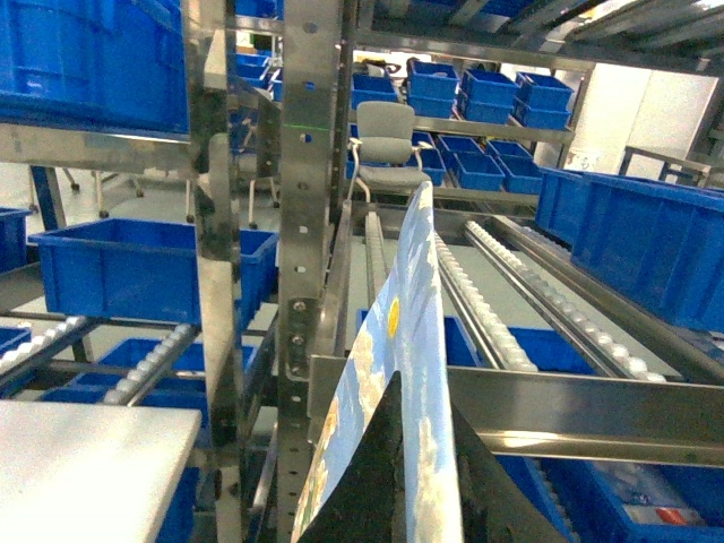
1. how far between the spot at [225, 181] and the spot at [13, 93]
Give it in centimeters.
roughly 18.7 cm
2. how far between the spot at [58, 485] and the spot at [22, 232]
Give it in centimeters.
roughly 101.0 cm
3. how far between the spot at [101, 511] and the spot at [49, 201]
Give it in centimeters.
roughly 105.2 cm
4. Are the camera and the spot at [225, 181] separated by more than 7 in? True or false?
true
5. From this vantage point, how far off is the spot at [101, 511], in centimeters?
roughly 44.4 cm
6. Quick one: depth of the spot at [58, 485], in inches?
roughly 18.3 in
